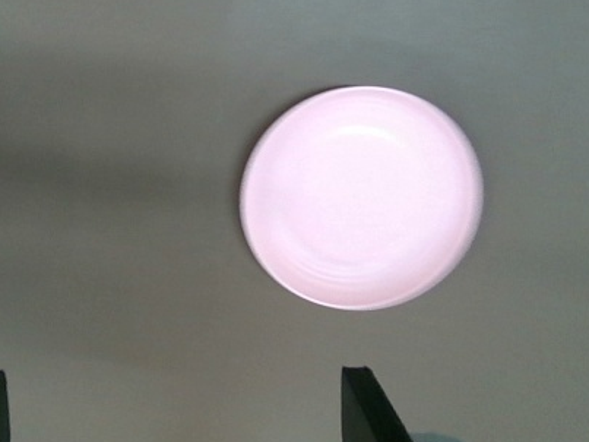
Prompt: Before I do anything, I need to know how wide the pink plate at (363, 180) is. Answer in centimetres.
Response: 20.3 cm.

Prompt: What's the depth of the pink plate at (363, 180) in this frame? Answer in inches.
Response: 19.3 in.

